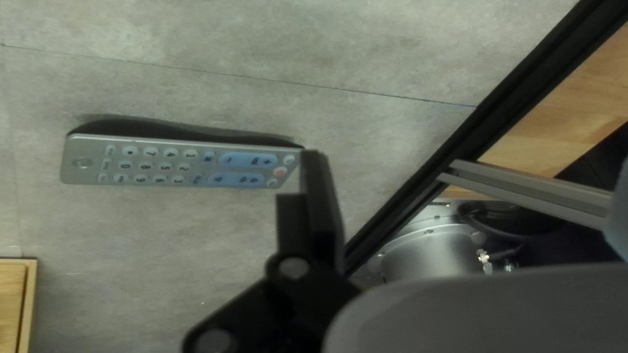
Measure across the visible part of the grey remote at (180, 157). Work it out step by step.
Real span ≈ 3.9 cm
Edges: (180, 187), (182, 127)
Span in pixels = √((182 - 180)² + (187 - 127)²) = 60 px
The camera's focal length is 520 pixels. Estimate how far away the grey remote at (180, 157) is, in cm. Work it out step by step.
Depth = focal length × real span / span in pixels = 520 × 3.9 / 60 = 33.8 cm
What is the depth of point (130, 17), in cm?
25.8
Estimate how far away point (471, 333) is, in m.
0.076
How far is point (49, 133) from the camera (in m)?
0.320
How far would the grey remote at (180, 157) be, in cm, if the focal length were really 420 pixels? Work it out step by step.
Depth = focal length × real span / span in pixels = 420 × 3.9 / 60 = 27.3 cm
